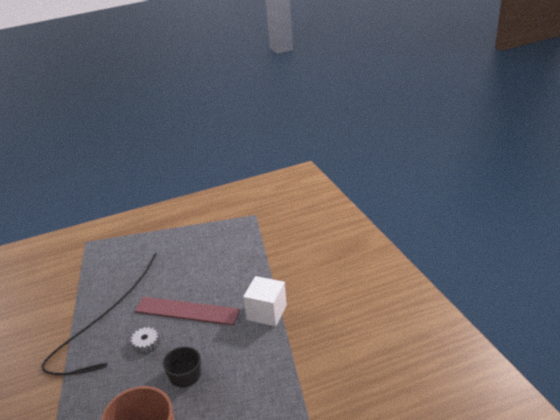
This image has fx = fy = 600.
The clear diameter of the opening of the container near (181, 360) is 44 mm.
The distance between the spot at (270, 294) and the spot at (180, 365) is 151 mm.
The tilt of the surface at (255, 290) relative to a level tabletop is 0 degrees.
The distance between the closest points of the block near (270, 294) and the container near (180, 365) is 96 mm.
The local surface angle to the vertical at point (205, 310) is 90 degrees.
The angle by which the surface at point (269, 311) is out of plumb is 0 degrees.
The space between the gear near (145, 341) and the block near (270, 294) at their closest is 123 mm.
